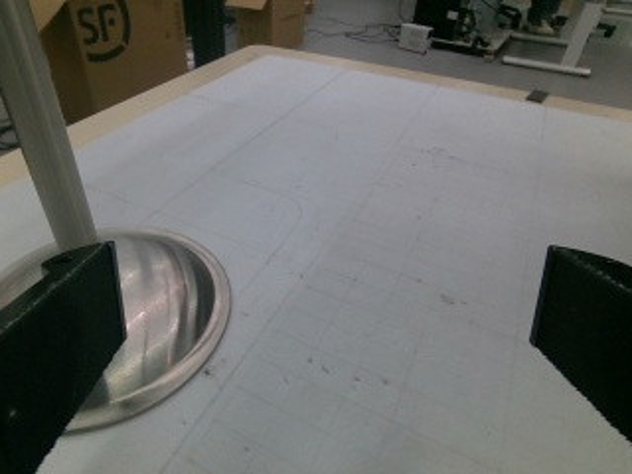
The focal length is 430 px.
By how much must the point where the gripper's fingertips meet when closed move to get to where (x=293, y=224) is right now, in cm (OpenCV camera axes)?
(-1.9, -1.6, 20.2)

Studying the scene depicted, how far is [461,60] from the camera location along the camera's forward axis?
9.488 feet

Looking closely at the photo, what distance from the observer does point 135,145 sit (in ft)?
1.300

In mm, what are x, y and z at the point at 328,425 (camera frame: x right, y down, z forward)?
(5, 84, 192)

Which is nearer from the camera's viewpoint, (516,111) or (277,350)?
(277,350)

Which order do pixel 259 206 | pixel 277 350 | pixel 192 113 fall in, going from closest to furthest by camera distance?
pixel 277 350 < pixel 259 206 < pixel 192 113

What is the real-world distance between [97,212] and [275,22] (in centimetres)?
243.9

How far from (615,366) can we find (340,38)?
3435 mm

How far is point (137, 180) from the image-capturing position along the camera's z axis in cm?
34.6

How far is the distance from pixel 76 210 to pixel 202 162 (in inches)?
8.00

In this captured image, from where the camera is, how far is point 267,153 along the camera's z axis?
402 millimetres

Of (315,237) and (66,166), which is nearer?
(66,166)

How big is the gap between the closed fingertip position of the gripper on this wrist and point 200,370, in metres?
0.126

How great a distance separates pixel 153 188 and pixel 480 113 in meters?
0.390

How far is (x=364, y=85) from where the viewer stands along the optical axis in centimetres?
57.5

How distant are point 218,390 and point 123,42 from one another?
1.487 m

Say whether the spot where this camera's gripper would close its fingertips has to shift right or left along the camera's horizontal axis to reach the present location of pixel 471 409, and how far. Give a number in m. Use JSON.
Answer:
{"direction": "right", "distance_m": 0.071}

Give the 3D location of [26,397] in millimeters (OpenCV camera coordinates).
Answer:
(-41, 23, 57)

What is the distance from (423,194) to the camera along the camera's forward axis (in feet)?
1.193

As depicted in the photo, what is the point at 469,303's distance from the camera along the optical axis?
10.42 inches

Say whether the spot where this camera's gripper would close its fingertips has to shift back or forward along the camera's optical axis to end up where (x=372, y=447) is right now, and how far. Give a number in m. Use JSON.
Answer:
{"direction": "forward", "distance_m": 0.073}

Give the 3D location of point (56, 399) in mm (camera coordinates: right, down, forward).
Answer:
(-41, 26, 64)

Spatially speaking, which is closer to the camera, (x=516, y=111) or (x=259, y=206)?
(x=259, y=206)

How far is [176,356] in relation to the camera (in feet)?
0.688

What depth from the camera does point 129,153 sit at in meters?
0.384

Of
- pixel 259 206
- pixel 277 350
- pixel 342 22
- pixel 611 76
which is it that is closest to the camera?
pixel 277 350

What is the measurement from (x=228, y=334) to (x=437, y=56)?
3093mm
